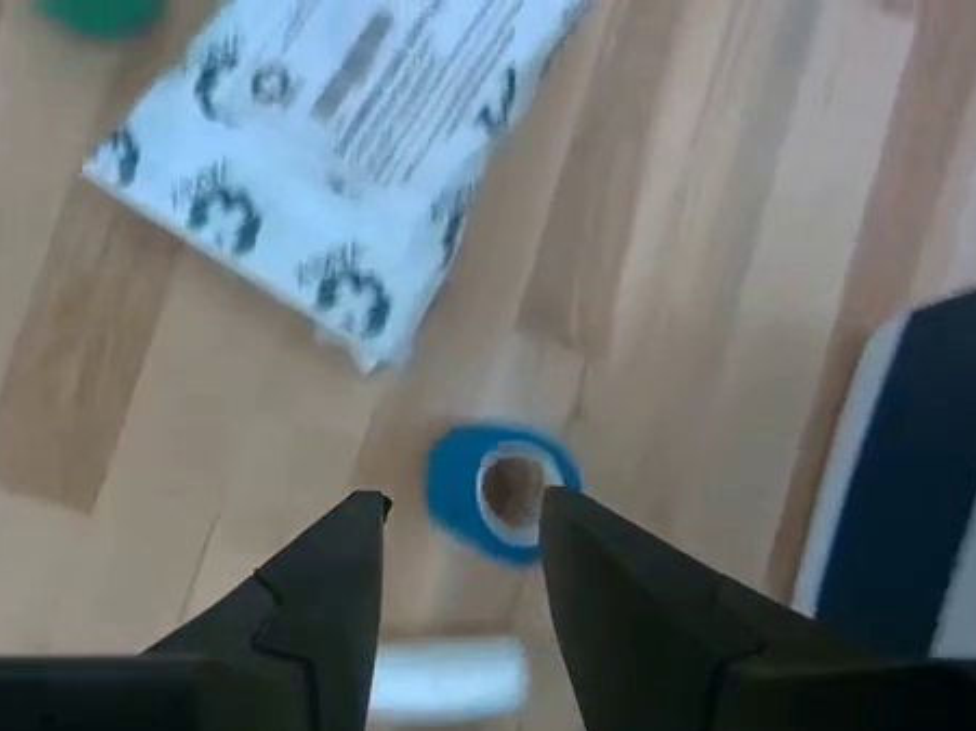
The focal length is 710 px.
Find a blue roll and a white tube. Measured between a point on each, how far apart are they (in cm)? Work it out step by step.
Blue roll: pixel (496, 496), depth ≈ 23.1 cm
White tube: pixel (449, 675), depth ≈ 25.0 cm
Difference across the image ≈ 6.8 cm
Depth difference = 25.0 - 23.1 = 1.9 cm
Straight-line distance = √(difference across the image² + depth difference²) = √(6.8² + 1.9²) = 7.1 cm
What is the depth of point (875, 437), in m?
0.262
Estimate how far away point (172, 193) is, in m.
0.224
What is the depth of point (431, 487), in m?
0.254
